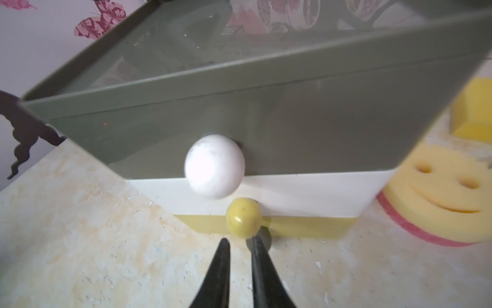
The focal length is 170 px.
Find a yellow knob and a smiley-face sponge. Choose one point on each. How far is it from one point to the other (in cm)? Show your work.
Yellow knob: at (243, 221), depth ~ 12.5 cm
Smiley-face sponge: at (442, 196), depth ~ 17.5 cm
Gap in the image plane ~ 20.3 cm
Depth gap = 17.5 - 12.5 = 5.0 cm
Straight-line distance = sqrt(gap in the image plane**2 + depth gap**2) = sqrt(20.3**2 + 5.0**2) = 20.9 cm
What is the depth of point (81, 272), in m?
0.261
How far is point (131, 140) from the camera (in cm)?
9.3
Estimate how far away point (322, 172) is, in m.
0.099
